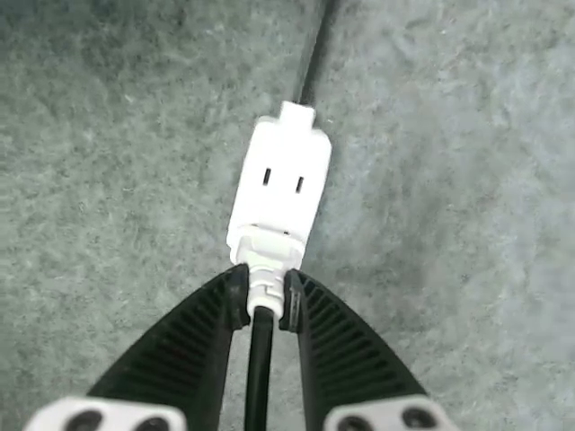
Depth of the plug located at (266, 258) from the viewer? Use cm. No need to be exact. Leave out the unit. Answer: 14
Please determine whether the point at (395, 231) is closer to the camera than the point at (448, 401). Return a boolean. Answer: true
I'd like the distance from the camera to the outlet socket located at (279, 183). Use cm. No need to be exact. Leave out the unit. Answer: 14
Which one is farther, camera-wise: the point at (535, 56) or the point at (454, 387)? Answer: point at (454, 387)
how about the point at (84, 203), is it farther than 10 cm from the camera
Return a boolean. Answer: true
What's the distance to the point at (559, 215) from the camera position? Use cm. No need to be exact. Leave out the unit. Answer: 18
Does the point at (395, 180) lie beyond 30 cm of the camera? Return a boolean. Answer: false
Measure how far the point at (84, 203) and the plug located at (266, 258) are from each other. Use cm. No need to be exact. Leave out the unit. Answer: 8
